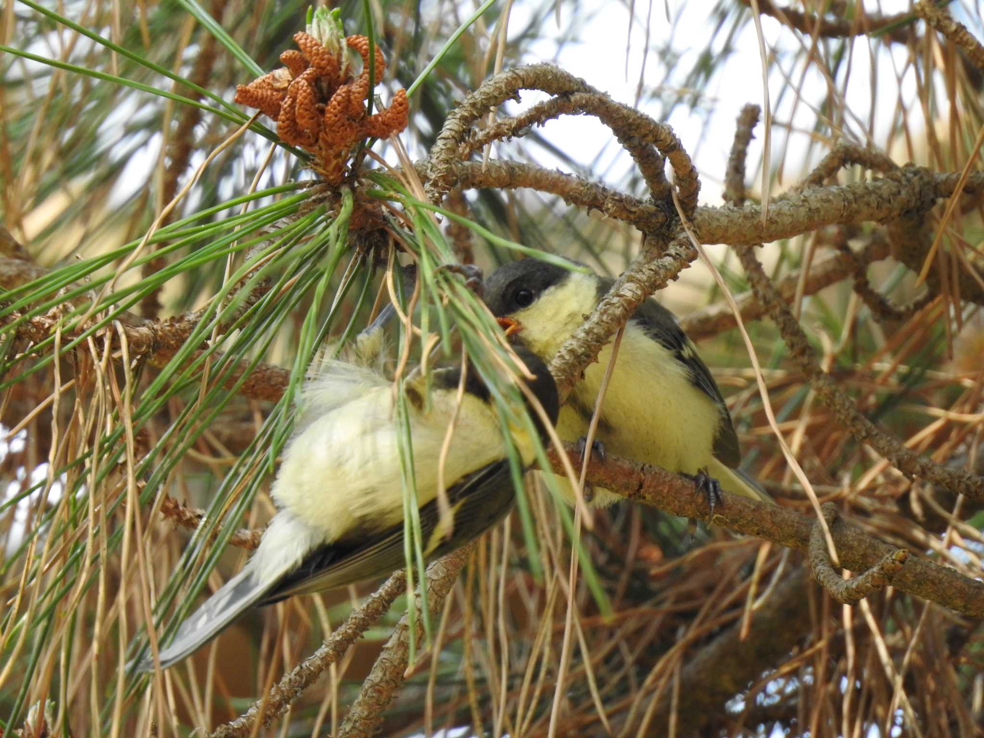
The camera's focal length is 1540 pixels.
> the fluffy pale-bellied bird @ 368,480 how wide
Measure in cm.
5.2cm
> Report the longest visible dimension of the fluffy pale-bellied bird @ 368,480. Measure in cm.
12.5cm
